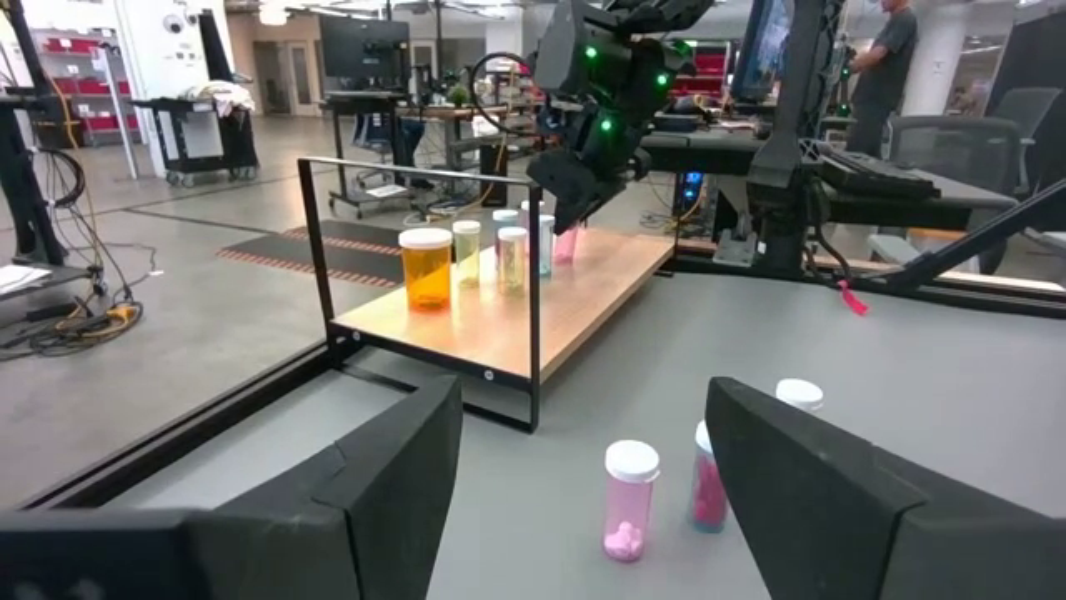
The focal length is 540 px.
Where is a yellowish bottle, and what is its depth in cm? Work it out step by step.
Position in the image: (423, 242)
Edges: (405, 270), (450, 270)
Apparent size = 450 − 405 = 45 px
Real size ≈ 4.0 cm
Distance from the camera = focal length × real size / apparent size = 540 × 4.0 / 45 = 48.0 cm
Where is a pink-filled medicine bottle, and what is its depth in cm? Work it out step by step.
Position in the image: (630, 460)
Edges: (607, 500), (651, 501)
Apparent size = √((651 − 607)² + (501 − 500)²) = 44 px
Real size ≈ 2.3 cm
Distance from the camera = focal length × real size / apparent size = 540 × 2.3 / 44 = 28.2 cm
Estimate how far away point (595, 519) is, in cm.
32.7
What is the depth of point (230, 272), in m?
2.641
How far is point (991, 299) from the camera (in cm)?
62.6
